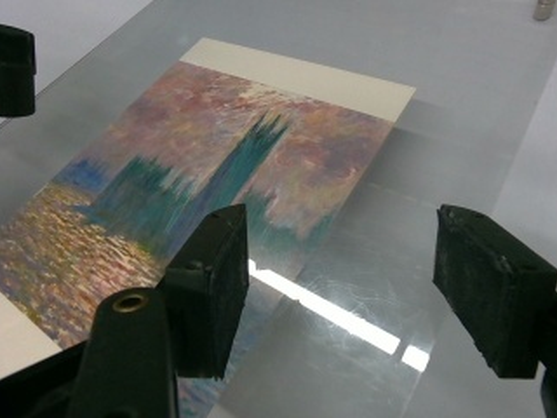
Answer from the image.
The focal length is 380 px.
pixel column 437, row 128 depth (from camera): 17.6cm.
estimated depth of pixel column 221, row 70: 20.1cm.
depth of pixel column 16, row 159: 28.3cm.
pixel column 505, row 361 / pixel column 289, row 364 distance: 10.3cm.
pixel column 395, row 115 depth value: 15.4cm.
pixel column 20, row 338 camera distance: 14.1cm.
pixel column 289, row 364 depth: 15.8cm.
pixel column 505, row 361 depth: 6.9cm.
